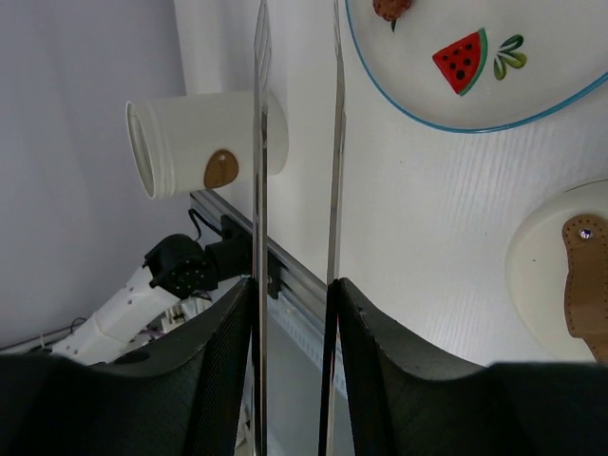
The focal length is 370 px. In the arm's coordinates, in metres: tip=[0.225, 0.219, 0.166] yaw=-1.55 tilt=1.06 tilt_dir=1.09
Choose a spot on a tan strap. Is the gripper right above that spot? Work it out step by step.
Tan strap: pixel (585, 230)
Spot straight below the gripper: (509, 208)
Gap right in the image: about 0.049 m
Gap up in the image: about 0.010 m (measured parallel to the ground, though from here the point appears below the landing spot)
Image right, in the arm's axes = (cos(yaw), sin(yaw)) = (cos(-1.55), sin(-1.55)) = (0.021, -1.000)
Image up, in the arm's axes = (-sin(yaw), cos(yaw)) = (1.000, 0.021)
Move = gap right * image right + gap up * image up = 0.049 * (0.021, -1.000) + 0.010 * (1.000, 0.021) = (0.011, -0.049) m
New position = tip + move = (0.225, 0.219) + (0.011, -0.049) = (0.236, 0.170) m
Distance to move = sqrt(0.011^2 + (-0.049)^2) = 0.050 m
Lined up (within 0.02 m)? 0.050 >= 0.02, so no
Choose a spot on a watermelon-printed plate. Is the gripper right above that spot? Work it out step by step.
Watermelon-printed plate: pixel (463, 66)
Spot straight below the gripper: (509, 208)
Gap right in the image: about -0.042 m
Gap up in the image: about 0.079 m
Image right, in the arm's axes = (cos(yaw), sin(yaw)) = (cos(-1.55), sin(-1.55)) = (0.021, -1.000)
Image up, in the arm's axes = (-sin(yaw), cos(yaw)) = (1.000, 0.021)
Move = gap right * image right + gap up * image up = -0.042 * (0.021, -1.000) + 0.079 * (1.000, 0.021) = (0.078, 0.044) m
New position = tip + move = (0.225, 0.219) + (0.078, 0.044) = (0.303, 0.263) m
Distance to move = sqrt(0.078^2 + 0.044^2) = 0.090 m
Lined up (within 0.02 m)? 0.090 >= 0.02, so no
